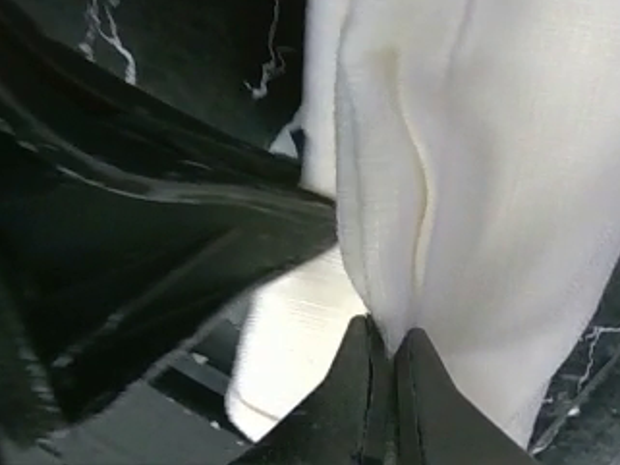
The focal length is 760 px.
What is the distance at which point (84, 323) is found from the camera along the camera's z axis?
151 mm

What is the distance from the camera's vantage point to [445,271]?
0.443 feet

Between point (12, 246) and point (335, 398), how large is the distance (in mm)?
64

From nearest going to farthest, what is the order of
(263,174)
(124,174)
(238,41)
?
(124,174)
(263,174)
(238,41)

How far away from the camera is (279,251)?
0.589 feet

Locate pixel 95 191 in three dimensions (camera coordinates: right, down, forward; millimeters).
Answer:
(-36, -7, 133)

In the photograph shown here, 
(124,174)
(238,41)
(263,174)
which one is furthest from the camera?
(238,41)

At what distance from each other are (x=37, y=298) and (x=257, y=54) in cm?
8.3

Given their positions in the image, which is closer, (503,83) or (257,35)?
(503,83)

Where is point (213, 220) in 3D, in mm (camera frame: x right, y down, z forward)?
(-20, -2, 160)

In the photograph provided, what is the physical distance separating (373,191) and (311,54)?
0.203 ft

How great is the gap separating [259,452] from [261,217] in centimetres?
8.7

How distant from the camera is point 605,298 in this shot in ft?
0.610

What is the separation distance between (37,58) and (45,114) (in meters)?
0.021

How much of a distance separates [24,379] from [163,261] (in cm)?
3.5

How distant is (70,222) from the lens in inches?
5.40

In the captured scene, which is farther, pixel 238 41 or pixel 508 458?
pixel 238 41

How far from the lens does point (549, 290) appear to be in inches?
5.84

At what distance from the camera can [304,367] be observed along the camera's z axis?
209 mm

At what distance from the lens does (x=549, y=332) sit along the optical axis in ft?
0.505

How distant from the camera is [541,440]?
0.707 feet

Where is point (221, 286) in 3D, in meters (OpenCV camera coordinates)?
(-0.020, 0.012, 0.176)
